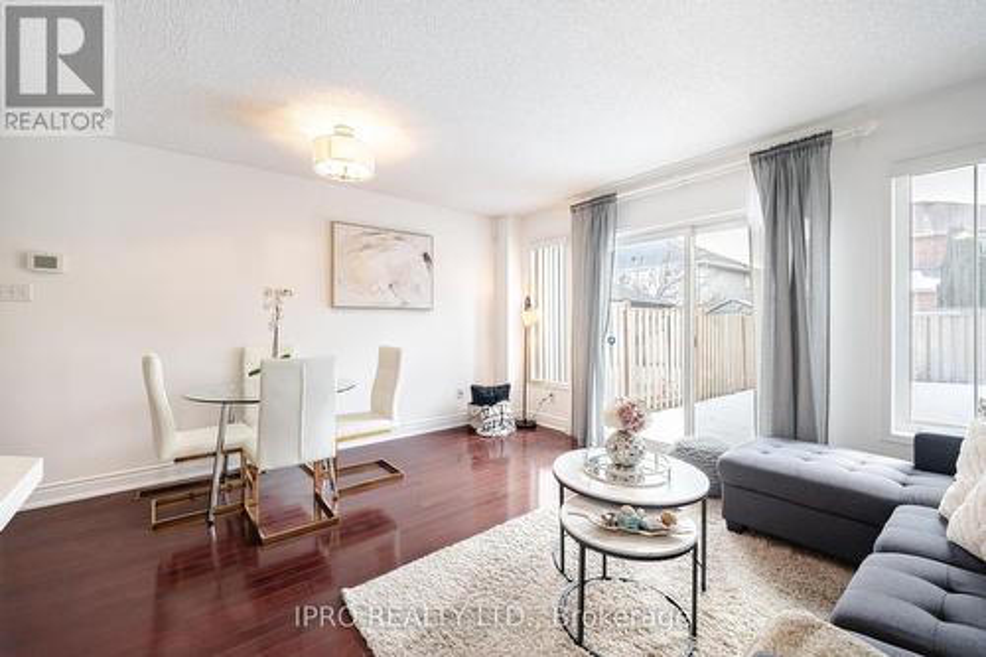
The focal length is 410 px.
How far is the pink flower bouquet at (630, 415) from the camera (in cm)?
200.3
